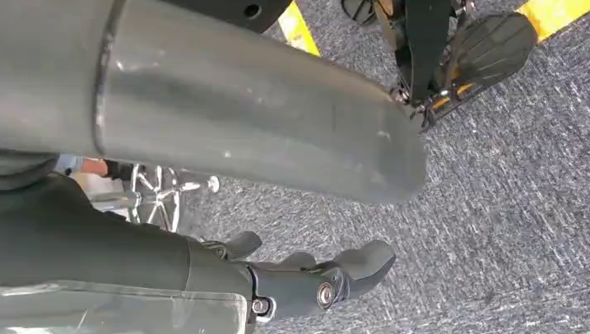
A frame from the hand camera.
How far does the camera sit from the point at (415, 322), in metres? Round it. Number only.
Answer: 0.63
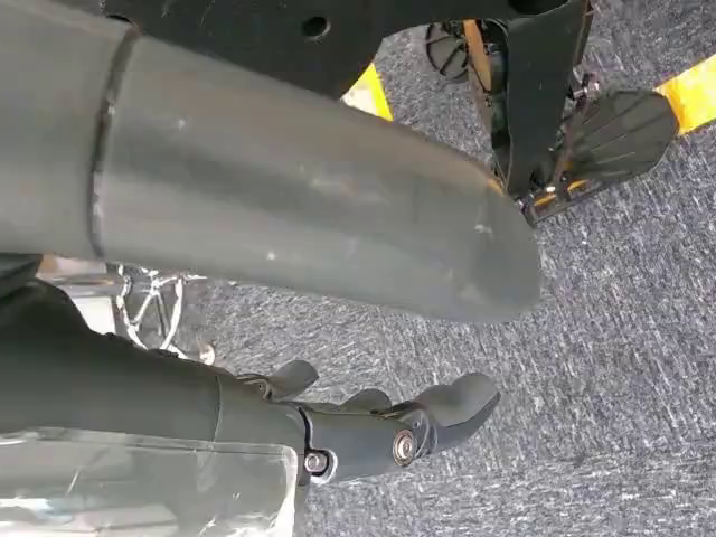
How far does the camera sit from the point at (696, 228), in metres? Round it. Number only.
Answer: 0.50
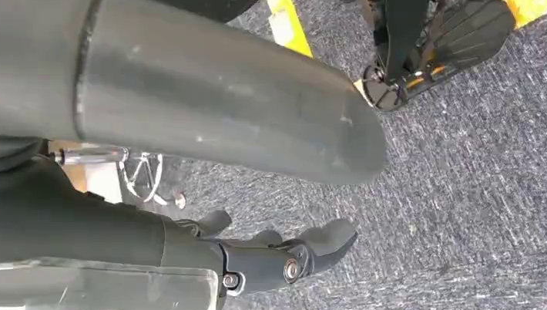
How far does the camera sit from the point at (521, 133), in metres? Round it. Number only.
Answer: 0.48
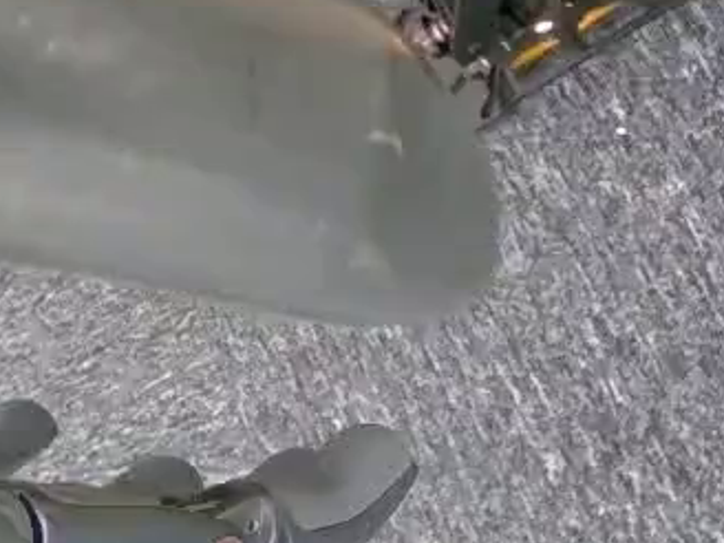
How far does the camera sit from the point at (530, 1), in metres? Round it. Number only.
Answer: 0.57
